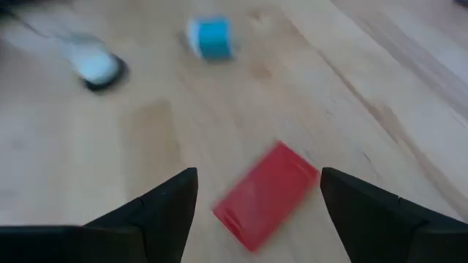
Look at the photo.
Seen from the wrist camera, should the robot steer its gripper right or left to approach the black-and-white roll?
Left
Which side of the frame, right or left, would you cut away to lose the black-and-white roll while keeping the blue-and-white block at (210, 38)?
Left
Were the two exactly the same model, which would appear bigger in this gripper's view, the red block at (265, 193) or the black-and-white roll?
The red block
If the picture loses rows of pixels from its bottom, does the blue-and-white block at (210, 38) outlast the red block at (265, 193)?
Yes
